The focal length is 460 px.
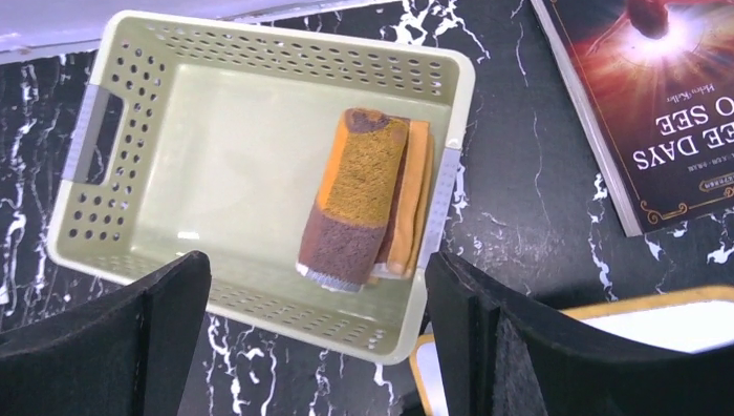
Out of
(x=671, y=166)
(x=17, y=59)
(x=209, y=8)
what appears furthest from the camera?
(x=17, y=59)

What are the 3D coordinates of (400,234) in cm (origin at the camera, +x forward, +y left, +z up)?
(34.5, -2.4, -2.0)

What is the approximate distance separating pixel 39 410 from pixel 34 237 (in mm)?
486

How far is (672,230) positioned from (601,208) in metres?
0.050

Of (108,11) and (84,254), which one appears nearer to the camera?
(84,254)

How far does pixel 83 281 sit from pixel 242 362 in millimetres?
185

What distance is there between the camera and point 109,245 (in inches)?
15.41

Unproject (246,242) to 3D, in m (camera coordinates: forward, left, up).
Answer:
(0.400, 0.107, -0.030)

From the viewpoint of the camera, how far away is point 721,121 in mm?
334

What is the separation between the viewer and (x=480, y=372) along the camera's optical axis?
0.099 meters

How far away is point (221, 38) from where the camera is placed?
13.95 inches

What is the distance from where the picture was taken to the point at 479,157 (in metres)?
0.374

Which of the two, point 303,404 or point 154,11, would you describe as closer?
point 303,404

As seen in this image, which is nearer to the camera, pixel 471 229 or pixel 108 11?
pixel 471 229

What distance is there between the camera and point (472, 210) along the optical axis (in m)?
0.370

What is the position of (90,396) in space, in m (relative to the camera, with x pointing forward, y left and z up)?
(0.073, 0.046, -0.031)

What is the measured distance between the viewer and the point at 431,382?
1.081 ft

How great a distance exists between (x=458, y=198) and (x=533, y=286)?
88mm

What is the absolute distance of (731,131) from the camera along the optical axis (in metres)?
0.332

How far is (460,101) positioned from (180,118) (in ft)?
0.890

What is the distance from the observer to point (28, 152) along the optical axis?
45.8 cm

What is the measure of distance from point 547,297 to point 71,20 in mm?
520

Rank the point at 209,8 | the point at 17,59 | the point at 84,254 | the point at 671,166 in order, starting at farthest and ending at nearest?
the point at 17,59 → the point at 209,8 → the point at 84,254 → the point at 671,166
